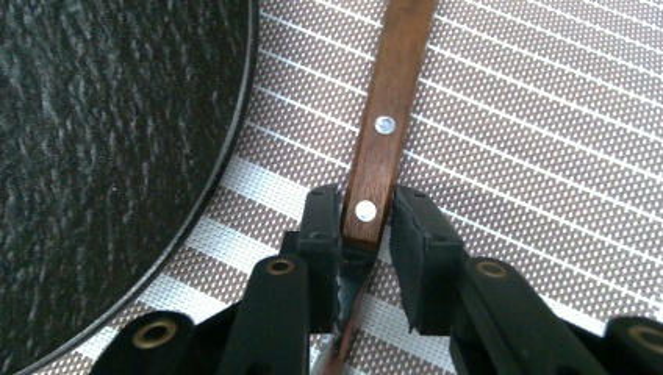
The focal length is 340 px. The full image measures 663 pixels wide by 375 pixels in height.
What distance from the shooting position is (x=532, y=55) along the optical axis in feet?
0.387

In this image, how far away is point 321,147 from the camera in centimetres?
11.7

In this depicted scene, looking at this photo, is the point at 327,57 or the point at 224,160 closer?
the point at 224,160

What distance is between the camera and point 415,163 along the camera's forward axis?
11.5cm

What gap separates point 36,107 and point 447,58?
0.456 feet

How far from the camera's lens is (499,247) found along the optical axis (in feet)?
0.362

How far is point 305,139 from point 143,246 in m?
0.059

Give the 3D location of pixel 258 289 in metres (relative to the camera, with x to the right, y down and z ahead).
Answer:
(-0.013, 0.018, 0.061)

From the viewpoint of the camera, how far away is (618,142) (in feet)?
0.368

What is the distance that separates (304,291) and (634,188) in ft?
0.383

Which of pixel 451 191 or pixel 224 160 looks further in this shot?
pixel 451 191

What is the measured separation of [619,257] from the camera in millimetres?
108

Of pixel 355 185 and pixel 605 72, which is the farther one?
pixel 605 72

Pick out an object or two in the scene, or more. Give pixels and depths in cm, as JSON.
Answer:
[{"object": "wooden-handled utensil", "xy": [387, 127], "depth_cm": 9.2}]

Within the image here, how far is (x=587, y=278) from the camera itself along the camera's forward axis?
10.8 cm

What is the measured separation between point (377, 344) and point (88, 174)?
10.6 cm

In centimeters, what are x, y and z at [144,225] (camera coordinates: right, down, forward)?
(-5.2, 1.0, 9.5)

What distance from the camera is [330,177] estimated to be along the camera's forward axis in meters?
0.115
